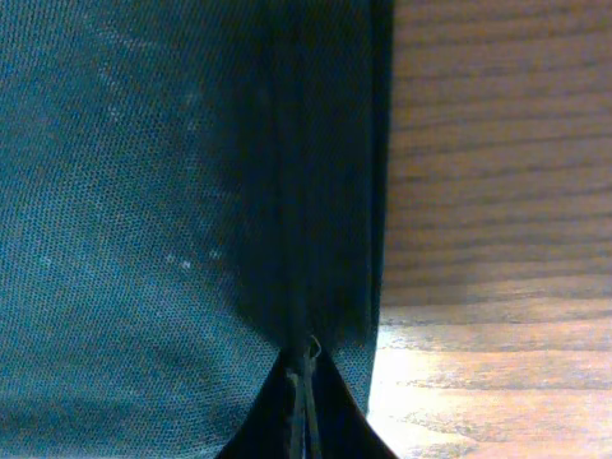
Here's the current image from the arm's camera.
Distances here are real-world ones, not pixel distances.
Operator: Measure the point at column 413, row 434 to the point at column 534, row 77, straight line.
Robot: ~9.6 cm
Operator: From the camera, how far is the point at column 218, row 408?
Robot: ~10.9 cm
Operator: Does the point at column 413, row 434 fall at a range of less than 7 cm from the camera? (Y/N)
Robot: N
